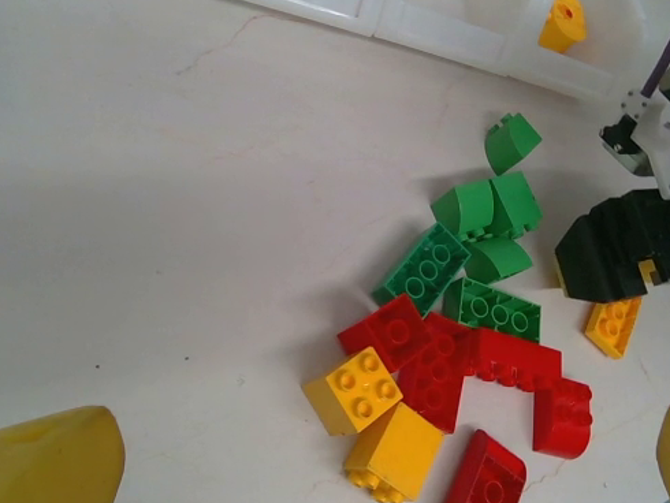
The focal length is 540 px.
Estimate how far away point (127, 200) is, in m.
0.29
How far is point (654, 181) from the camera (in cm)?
50.8
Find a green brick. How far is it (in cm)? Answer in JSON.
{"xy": [510, 138], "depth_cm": 39.6}
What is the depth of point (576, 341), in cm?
39.4
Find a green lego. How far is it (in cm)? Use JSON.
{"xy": [428, 268], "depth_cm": 33.2}
